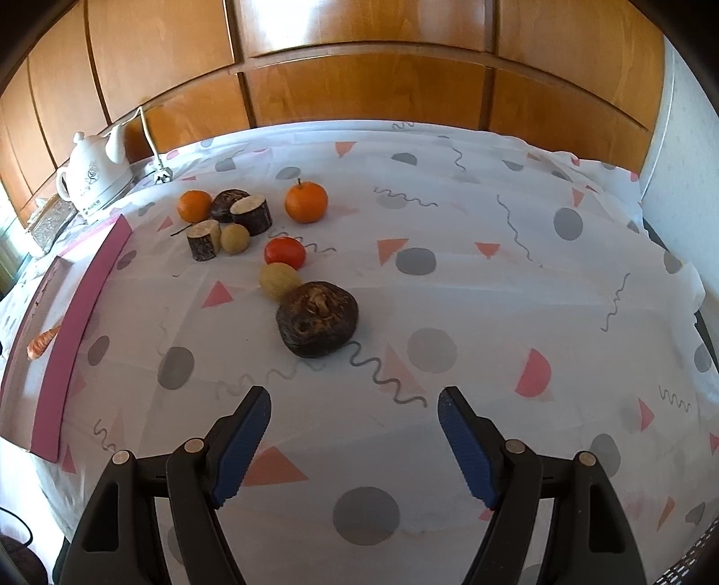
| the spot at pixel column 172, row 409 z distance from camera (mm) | 138 |
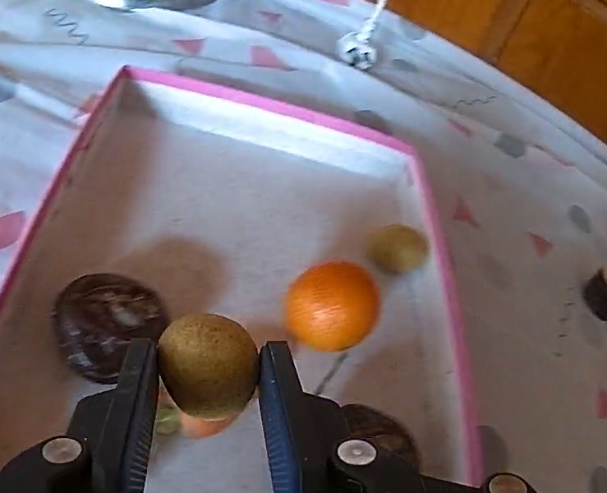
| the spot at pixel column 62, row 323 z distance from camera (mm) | 163 |
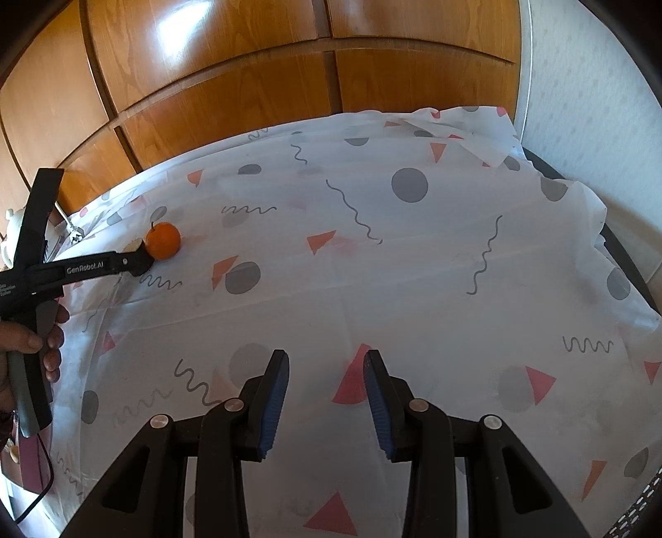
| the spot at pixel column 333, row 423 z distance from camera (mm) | 121 |
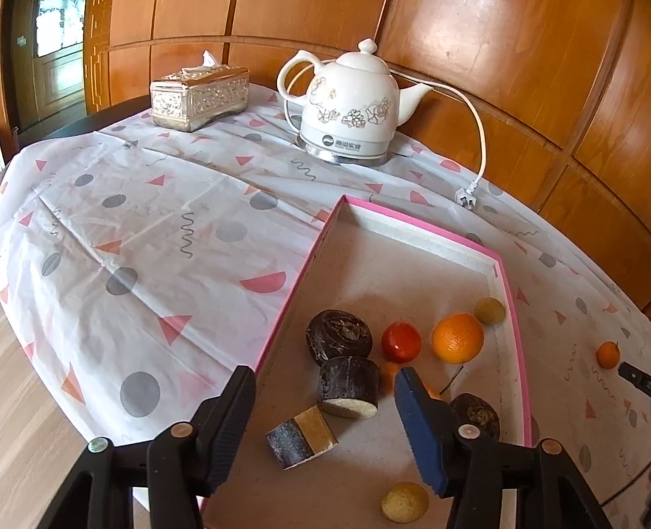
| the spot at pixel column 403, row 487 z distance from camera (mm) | 125 |
